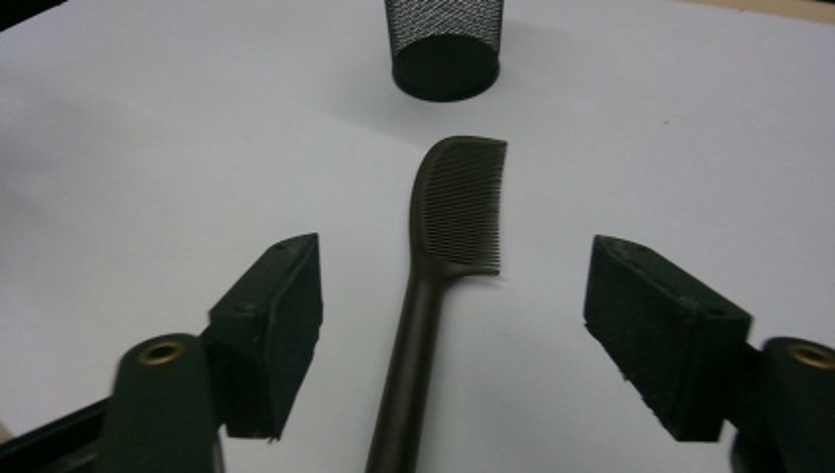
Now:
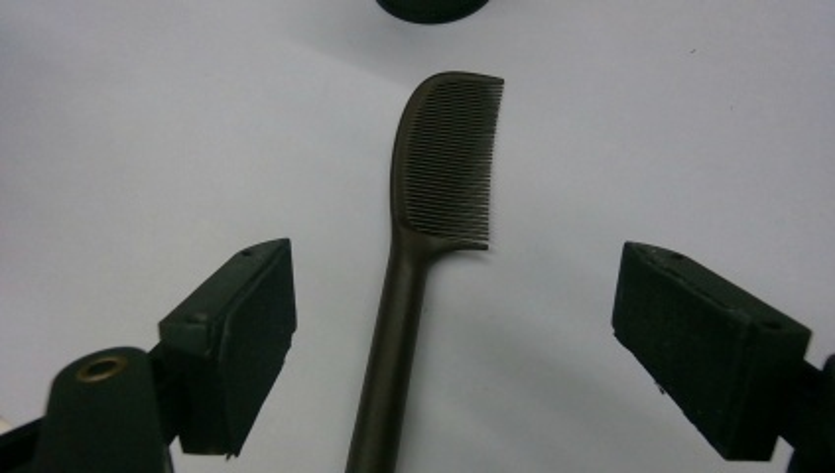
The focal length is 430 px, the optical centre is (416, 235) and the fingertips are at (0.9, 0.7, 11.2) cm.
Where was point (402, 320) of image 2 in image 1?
[421, 332]
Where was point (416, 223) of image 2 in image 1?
[433, 251]
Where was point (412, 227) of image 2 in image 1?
[430, 254]
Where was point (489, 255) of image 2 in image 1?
[500, 282]
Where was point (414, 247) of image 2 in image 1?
[432, 270]
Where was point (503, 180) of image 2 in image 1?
[510, 219]
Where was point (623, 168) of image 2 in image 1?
[616, 209]
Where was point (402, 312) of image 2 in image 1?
[421, 325]
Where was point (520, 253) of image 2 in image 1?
[529, 280]
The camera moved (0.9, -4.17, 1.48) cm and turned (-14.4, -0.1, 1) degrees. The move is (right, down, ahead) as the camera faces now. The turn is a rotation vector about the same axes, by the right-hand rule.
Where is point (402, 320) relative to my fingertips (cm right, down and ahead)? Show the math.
Match in image 1: (421, 332)
Lens distortion: small
With the camera's turn undone = (421, 332) rotated by (14.4, 0.1, -1) degrees = (422, 222)
Shift in y = 222 - 320 = -98 px
Pixels from centre = 222 - 235 = -13 px
Depth = (focal length * move down - pixels from centre * move ahead) / shift = (430 * (-4.17) - (-13) * 1.48) / (-98) = (-1793.1 - (-19.24)) / (-98) = -1773.86 / (-98) = 18.1 cm
Right of the camera = (x - centre x) * depth / focal length = (402 - 416) * 18.1 / 430 = -0.6 cm
Down from the camera = (y - centre y) * depth / focal length = (320 - 235) * 18.1 / 430 = 3.6 cm
Offset = (right, down, depth) - fingertips = (-0.6, 3.6, 18.1) - (0.9, 0.7, 11.2) = (-1.5, 2.9, 6.9) cm
Between the fingers? no
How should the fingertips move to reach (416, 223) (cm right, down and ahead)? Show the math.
Match in image 1: (433, 251)
Lens distortion: small
With the camera's turn undone = (433, 251) rotated by (14.4, 0.1, -1) degrees = (433, 141)
Shift in y = 141 - 223 = -82 px
Pixels from centre = 141 - 235 = -94 px
Depth = (focal length * move down - pixels from centre * move ahead) / shift = (430 * (-4.17) - (-94) * 1.48) / (-82) = (-1793.1 - (-139.12)) / (-82) = -1653.98 / (-82) = 20.2 cm
Right of the camera = (x - centre x) * depth / focal length = (416 - 416) * 20.2 / 430 = 0.0 cm
Down from the camera = (y - centre y) * depth / focal length = (223 - 235) * 20.2 / 430 = -0.6 cm
Offset = (right, down, depth) - fingertips = (0.0, -0.6, 20.2) - (0.9, 0.7, 11.2) = (-0.9, -1.3, 9.0) cm
Between the fingers? no
